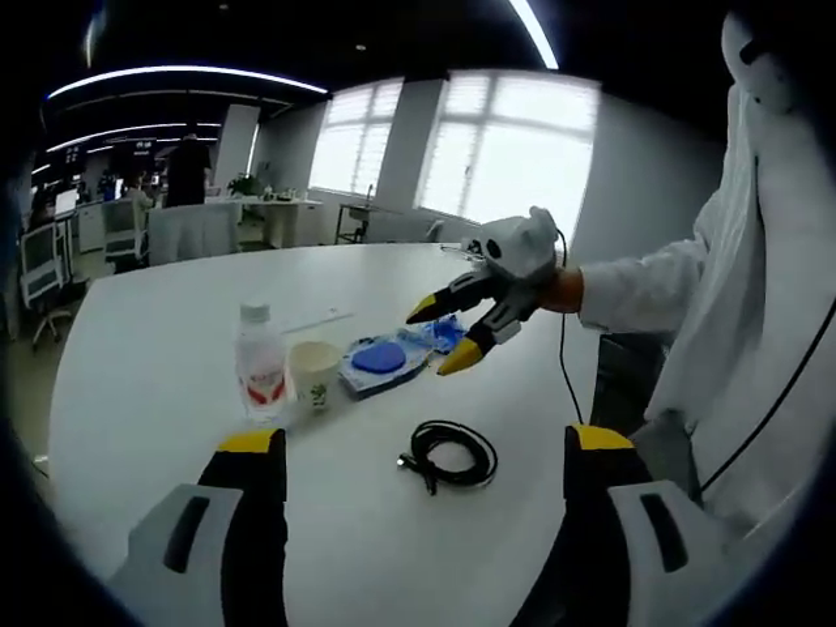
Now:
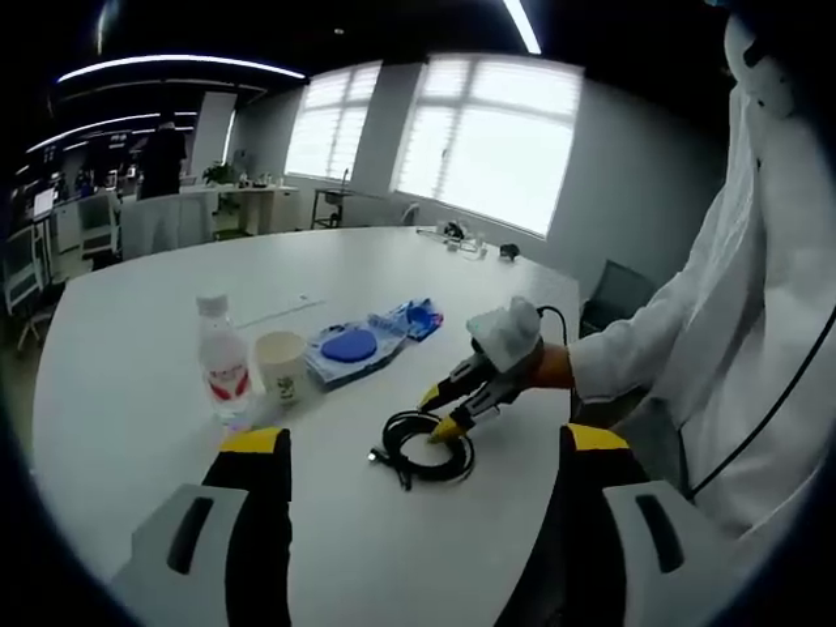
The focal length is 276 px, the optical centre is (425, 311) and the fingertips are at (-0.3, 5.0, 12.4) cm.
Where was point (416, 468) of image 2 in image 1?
[441, 473]
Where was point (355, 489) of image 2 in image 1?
[383, 492]
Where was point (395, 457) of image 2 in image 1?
[422, 463]
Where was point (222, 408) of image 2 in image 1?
[256, 411]
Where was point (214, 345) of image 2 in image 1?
[252, 352]
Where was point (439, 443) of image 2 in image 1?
[463, 450]
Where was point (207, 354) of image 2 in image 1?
[246, 360]
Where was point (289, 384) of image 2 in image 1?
[322, 392]
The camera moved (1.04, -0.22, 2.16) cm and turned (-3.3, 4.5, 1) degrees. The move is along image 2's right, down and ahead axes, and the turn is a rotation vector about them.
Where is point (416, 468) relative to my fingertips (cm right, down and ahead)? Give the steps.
Match in image 1: (441, 473)
Lens distortion: too large to triangulate
Estimated depth: about 27.5 cm
Right of the camera: about -1.1 cm
Down from the camera: about 17.8 cm
From the fingertips = (right, down, depth) - fingertips = (-1.1, 17.8, 27.5) - (-0.3, 5.0, 12.4) = (-0.8, 12.8, 15.1) cm
If I closed now, would that point be between the fingertips? no
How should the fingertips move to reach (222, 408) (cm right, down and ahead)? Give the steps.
Match in image 1: (256, 411)
Lens distortion: too large to triangulate
Estimated depth: about 22.9 cm
Right of the camera: about -22.4 cm
Down from the camera: about 10.7 cm
From the fingertips = (right, down, depth) - fingertips = (-22.4, 10.7, 22.9) - (-0.3, 5.0, 12.4) = (-22.1, 5.7, 10.5) cm
If I closed now, would that point be between the fingertips? no
